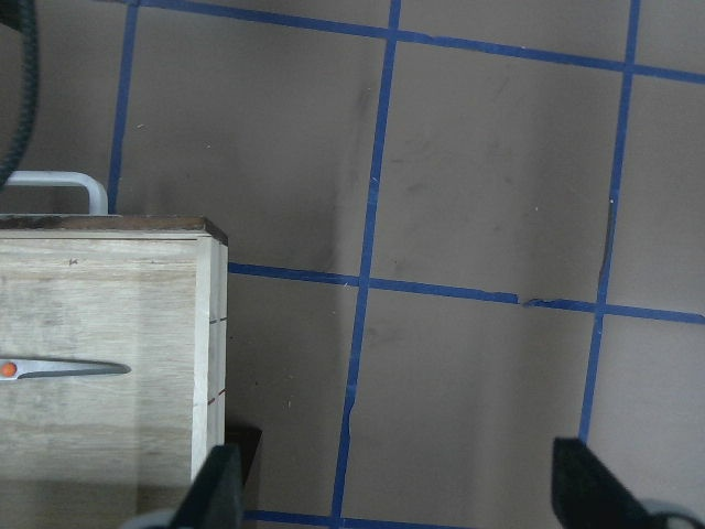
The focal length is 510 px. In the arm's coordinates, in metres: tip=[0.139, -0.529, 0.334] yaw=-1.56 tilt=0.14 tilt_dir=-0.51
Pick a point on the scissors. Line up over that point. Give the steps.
Scissors: pixel (13, 368)
Where the gripper would land: (346, 332)
Gap right in the image ≈ -0.241 m
Gap up in the image ≈ -0.004 m
Image right, in the arm's axes = (cos(yaw), sin(yaw)) = (cos(-1.56), sin(-1.56)) = (0.011, -1.000)
Image up, in the arm's axes = (-sin(yaw), cos(yaw)) = (1.000, 0.011)
Move = gap right * image right + gap up * image up = -0.241 * (0.011, -1.000) + (-0.004) * (1.000, 0.011) = (-0.007, 0.241) m
Target = tip + move = (0.139, -0.529) + (-0.007, 0.241) = (0.132, -0.288) m
Length of the move = sqrt((-0.007)^2 + 0.241^2) = 0.241 m
Lined up already (within 0.02 m)? 0.241 >= 0.02, so no
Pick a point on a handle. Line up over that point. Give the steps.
Handle: pixel (40, 179)
Where the gripper would land: (346, 332)
Gap right in the image ≈ -0.208 m
Gap up in the image ≈ 0.124 m
Image right, in the arm's axes = (cos(yaw), sin(yaw)) = (cos(-1.56), sin(-1.56)) = (0.011, -1.000)
Image up, in the arm's axes = (-sin(yaw), cos(yaw)) = (1.000, 0.011)
Move = gap right * image right + gap up * image up = -0.208 * (0.011, -1.000) + 0.124 * (1.000, 0.011) = (0.122, 0.209) m
Target = tip + move = (0.139, -0.529) + (0.122, 0.209) = (0.261, -0.320) m
Length of the move = sqrt(0.122^2 + 0.209^2) = 0.242 m
Lined up already (within 0.02 m)? 0.242 >= 0.02, so no
